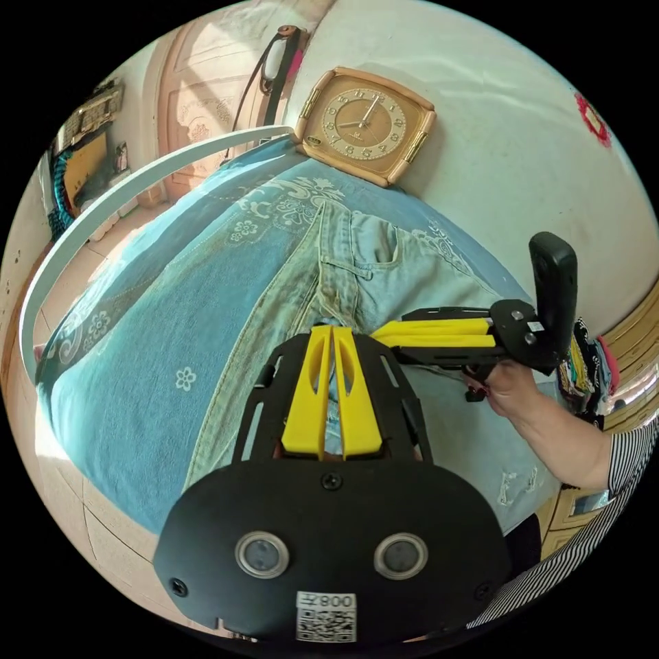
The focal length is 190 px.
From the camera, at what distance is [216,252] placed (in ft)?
0.911

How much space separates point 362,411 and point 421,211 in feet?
2.789

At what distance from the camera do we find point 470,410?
0.966 ft

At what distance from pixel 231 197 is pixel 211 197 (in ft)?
0.164

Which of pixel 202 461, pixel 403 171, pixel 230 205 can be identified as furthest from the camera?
pixel 403 171

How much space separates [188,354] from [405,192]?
0.955 metres

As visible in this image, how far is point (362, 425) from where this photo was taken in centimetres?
6.9

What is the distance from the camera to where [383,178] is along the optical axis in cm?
59.8

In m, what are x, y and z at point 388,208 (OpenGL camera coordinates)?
(0.185, 0.424, -0.545)

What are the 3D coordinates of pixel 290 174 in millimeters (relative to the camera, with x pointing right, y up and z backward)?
(-131, 489, -456)

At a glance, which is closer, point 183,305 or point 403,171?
point 183,305

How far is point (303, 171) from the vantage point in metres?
0.490

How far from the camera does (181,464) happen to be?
14.9 cm

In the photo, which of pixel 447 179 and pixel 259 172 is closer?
pixel 259 172

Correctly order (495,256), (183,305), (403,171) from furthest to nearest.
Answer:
(495,256), (403,171), (183,305)

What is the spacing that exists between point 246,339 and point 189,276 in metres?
0.150

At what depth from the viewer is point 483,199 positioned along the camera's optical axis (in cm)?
60.3

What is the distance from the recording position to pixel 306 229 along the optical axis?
0.371 m

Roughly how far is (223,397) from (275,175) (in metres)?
0.588

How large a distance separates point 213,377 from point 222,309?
95 millimetres

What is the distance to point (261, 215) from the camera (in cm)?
34.6

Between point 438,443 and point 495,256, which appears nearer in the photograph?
point 438,443

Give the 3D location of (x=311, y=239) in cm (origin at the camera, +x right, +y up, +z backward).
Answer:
(-4.3, 19.6, -36.2)
